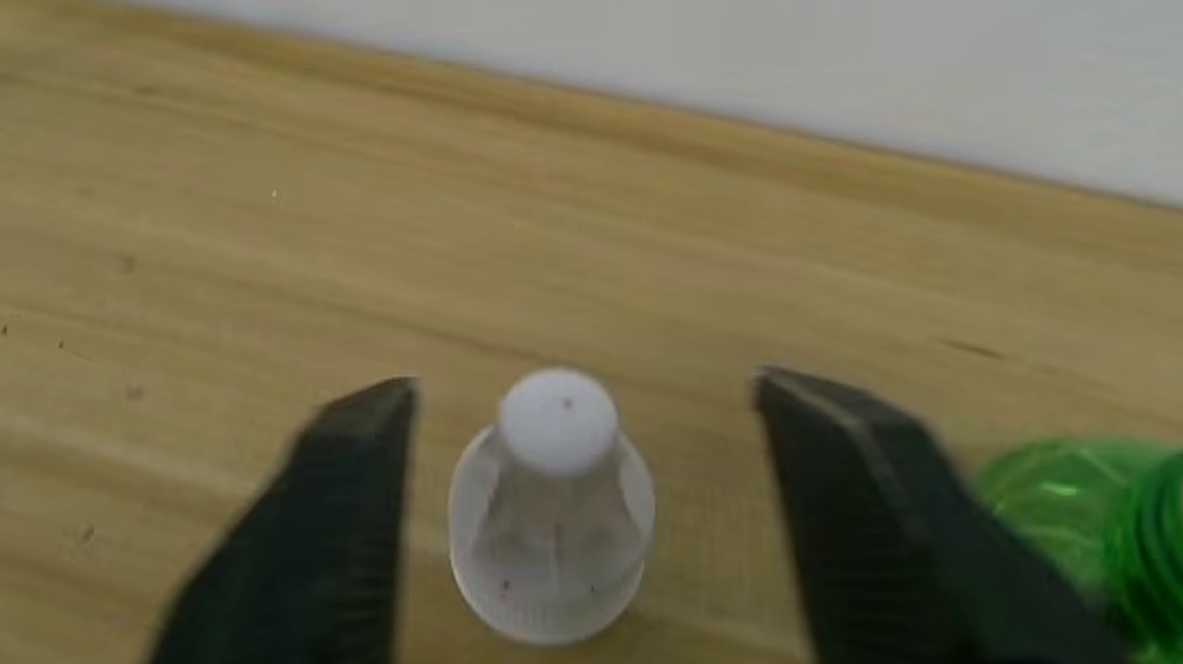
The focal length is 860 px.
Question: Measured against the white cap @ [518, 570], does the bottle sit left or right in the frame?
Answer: right

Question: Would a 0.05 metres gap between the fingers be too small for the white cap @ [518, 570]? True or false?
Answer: False

